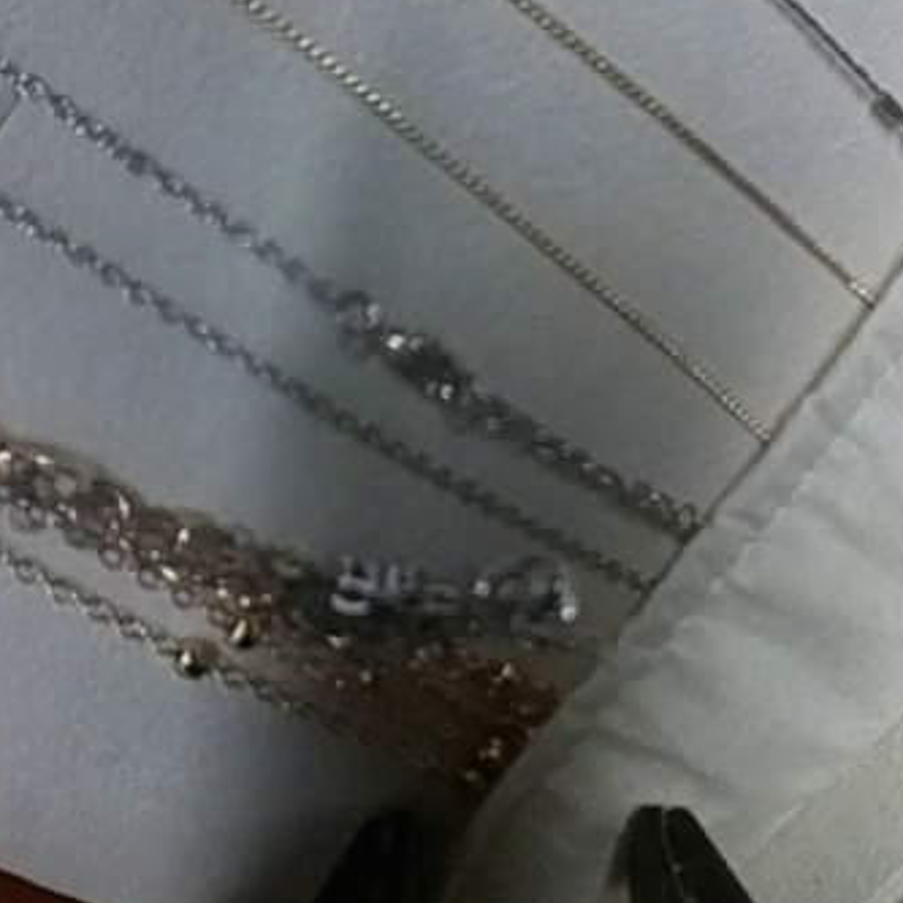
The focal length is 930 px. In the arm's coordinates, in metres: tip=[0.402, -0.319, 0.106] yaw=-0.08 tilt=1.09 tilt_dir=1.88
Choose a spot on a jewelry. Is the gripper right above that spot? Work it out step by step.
Jewelry: pixel (418, 362)
Spot straight below the gripper: (530, 852)
Offset right in the picture ≈ 0.018 m (as if seen from straight overhead; perspective puts the point's pixel left of the landing spot)
Offset up in the picture ≈ 0.038 m
Picture right, in the arm's axes = (cos(yaw), sin(yaw)) = (cos(-0.08), sin(-0.08)) = (0.997, -0.080)
Picture up, in the arm's axes = (-sin(yaw), cos(yaw)) = (0.080, 0.997)
Move = offset right × picture right + offset up × picture up = 0.018 × (0.997, -0.080) + 0.038 × (0.080, 0.997) = (0.021, 0.036) m
New position = tip + move = (0.402, -0.319) + (0.021, 0.036) = (0.423, -0.283) m
Length of the move = √(0.021² + 0.036²) = 0.042 m
Lined up (within 0.02 m)? 0.042 ≥ 0.02, so no
